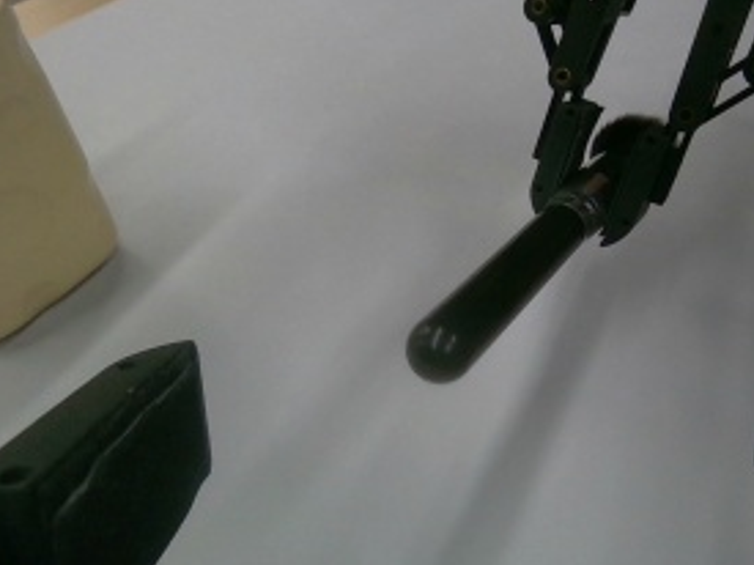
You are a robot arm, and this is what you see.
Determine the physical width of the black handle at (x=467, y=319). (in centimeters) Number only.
1.4
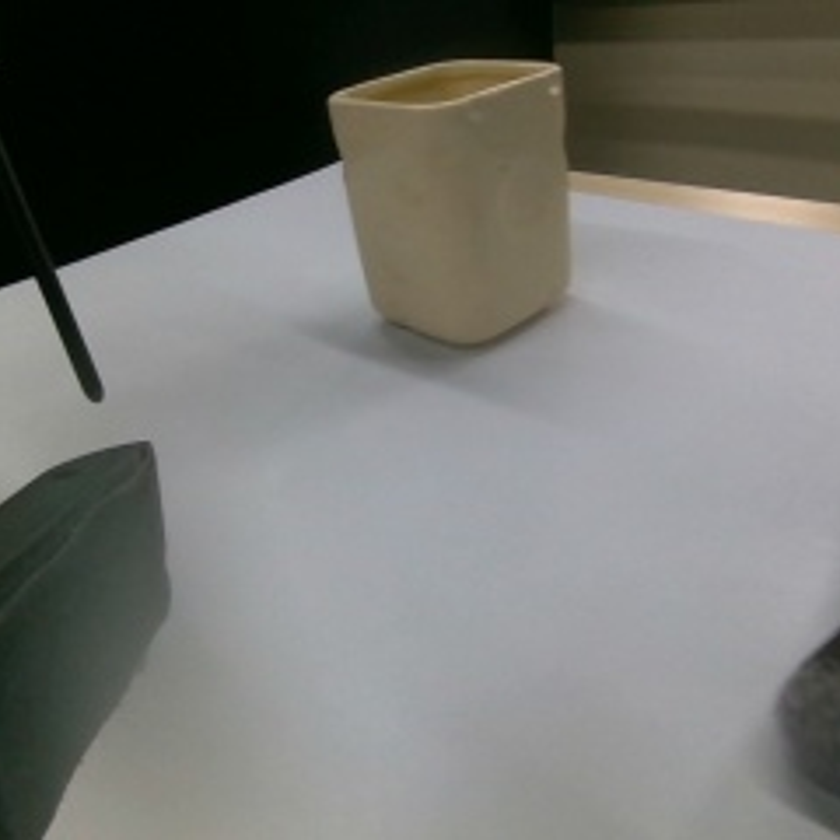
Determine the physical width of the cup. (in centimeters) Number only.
9.5
